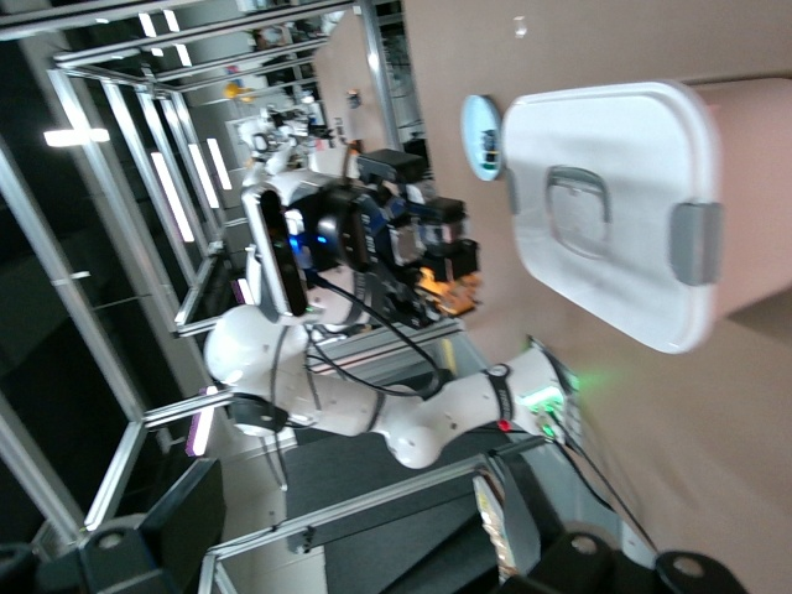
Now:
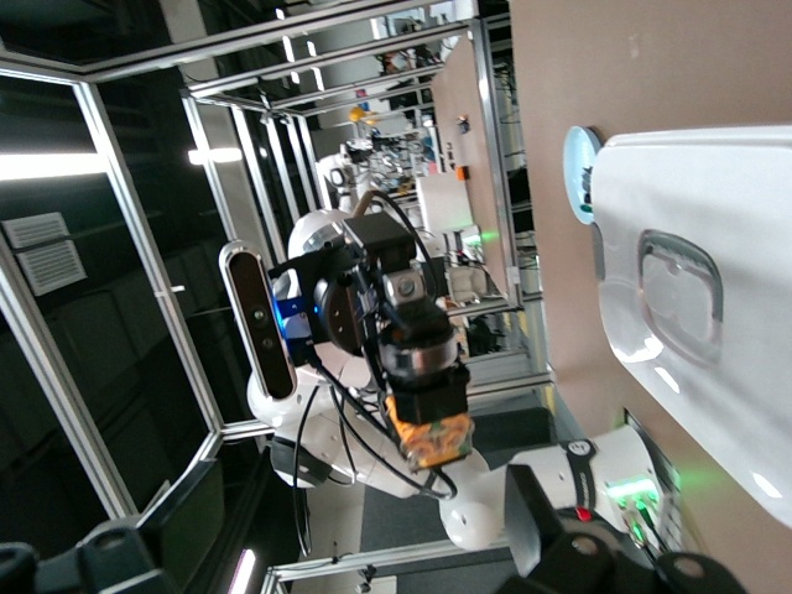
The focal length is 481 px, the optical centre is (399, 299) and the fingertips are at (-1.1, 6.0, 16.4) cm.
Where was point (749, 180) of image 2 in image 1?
[624, 119]
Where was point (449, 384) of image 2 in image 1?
[466, 252]
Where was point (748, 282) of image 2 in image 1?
[628, 189]
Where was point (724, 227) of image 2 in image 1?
[610, 154]
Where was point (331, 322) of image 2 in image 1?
[341, 243]
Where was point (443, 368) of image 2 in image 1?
[461, 239]
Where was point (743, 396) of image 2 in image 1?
[629, 270]
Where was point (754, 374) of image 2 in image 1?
[637, 251]
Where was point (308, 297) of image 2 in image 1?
[311, 232]
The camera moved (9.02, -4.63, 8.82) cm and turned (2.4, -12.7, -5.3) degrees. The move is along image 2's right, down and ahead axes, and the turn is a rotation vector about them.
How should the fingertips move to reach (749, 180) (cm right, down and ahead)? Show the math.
In image 1: (624, 119)
Lens distortion: small
Corrected for the turn = (624, 119) rotated by (-2.4, 12.7, 5.3) degrees = (785, 146)
Disparity in x = 785 - 749 = 36 px
Pixels from centre = 785 - 399 = 386 px
Depth = (focal length * move right - pixels from centre * move ahead) / disparity = (481 * 9.02 - 386 * 8.82) / 36 = (4338.62 - 3404.52) / 36 = 934.1 / 36 = 25.9 cm
Right of the camera ~ 19.2 cm
Down from the camera ~ -6.5 cm
Offset = (right, down, depth) - fingertips = (19.2, -6.5, 25.9) - (-1.1, 6.0, 16.4) = (20.3, -12.5, 9.5) cm
Would closing now pinch that exact spot? no
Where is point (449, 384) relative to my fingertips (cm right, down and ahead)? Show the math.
In image 1: (466, 252)
Lens distortion: small
Corrected for the turn = (466, 252) rotated by (-2.4, 12.7, 5.3) degrees = (583, 282)
Disparity in x = 583 - 449 = 134 px
Pixels from centre = 583 - 399 = 184 px
Depth = (focal length * move right - pixels from centre * move ahead) / disparity = (481 * 9.02 - 184 * 8.82) / 134 = (4338.62 - 1622.88) / 134 = 2715.74 / 134 = 20.3 cm
Right of the camera = (x - centre x) * depth / focal length = (449 - 399) * 20.3 / 481 = 2.1 cm
Down from the camera = (y - centre y) * depth / focal length = (384 - 299) * 20.3 / 481 = 3.6 cm
Offset = (right, down, depth) - fingertips = (2.1, 3.6, 20.3) - (-1.1, 6.0, 16.4) = (3.2, -2.4, 3.9) cm
Would closing now pinch that exact spot? no
